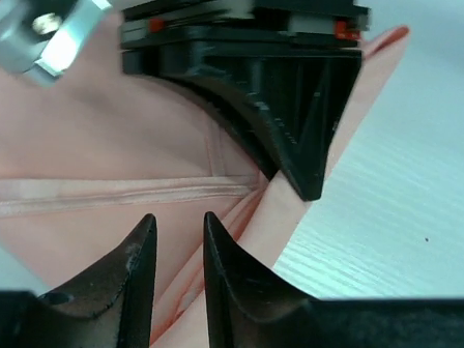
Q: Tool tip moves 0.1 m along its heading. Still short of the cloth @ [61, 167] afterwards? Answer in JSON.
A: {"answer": false}
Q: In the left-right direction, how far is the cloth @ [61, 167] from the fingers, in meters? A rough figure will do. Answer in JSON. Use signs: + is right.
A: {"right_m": -0.07}
